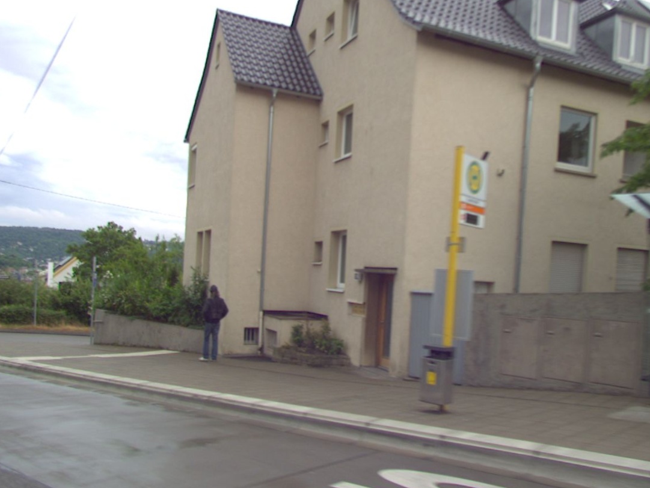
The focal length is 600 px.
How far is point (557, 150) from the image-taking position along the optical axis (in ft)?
44.7

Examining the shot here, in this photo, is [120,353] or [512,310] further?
[120,353]

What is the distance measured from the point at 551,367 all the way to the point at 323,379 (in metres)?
4.42

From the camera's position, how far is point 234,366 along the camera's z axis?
45.9ft

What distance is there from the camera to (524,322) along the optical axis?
33.6 feet

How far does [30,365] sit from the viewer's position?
13.3 metres

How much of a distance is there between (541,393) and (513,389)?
2.41 feet

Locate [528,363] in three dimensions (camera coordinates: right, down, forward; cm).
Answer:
(347, 197, 1008)

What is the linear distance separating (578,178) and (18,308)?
2958cm

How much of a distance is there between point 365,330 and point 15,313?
25856mm

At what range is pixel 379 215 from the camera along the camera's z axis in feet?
42.8

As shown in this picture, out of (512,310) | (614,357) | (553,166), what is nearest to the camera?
(614,357)

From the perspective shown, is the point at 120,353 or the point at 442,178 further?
the point at 120,353

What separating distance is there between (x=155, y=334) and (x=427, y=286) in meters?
9.64

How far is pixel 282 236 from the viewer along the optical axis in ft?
53.7

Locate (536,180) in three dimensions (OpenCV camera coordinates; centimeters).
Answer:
(470, -135, 1338)

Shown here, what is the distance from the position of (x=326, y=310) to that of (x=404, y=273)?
3870 mm

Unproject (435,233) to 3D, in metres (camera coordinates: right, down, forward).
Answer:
(2.25, -0.21, 12.30)

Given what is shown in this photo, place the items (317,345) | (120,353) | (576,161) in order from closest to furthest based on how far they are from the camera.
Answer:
1. (317,345)
2. (576,161)
3. (120,353)

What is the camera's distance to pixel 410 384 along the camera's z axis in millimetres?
11139

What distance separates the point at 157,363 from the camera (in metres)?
14.4

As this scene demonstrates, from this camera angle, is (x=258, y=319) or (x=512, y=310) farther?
(x=258, y=319)

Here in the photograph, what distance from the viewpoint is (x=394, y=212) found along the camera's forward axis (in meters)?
12.5
